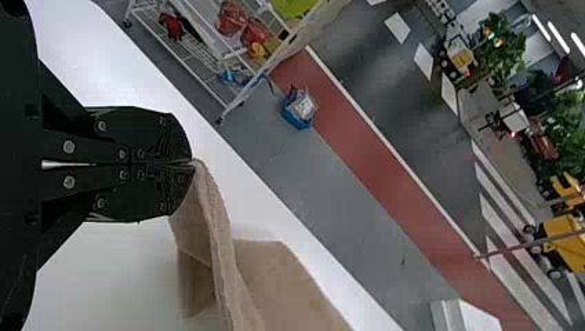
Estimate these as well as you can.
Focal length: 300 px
Guess how far the point at 461,124 is from the lens.
approx. 5.77 metres

depth from camera for the point at 410,95
approx. 4.46 metres

What is the Euclidean distance between the point at 410,95 and the point at 570,283?
approx. 4.72 metres

At what distance from the camera does the point at 570,283 appear?
approx. 5.42 metres

Does the point at 578,152 sit beyond the 4 metres mark from the camera? True or false?
true

Compute the depth of the point at 203,291 in camera coordinates.
approx. 0.38 metres

Length of the straight line joining the point at 203,291 and the point at 461,124?
approx. 6.44 metres

Please tell me the depth of the point at 490,35 as seen from the camera.
approx. 7.88 metres

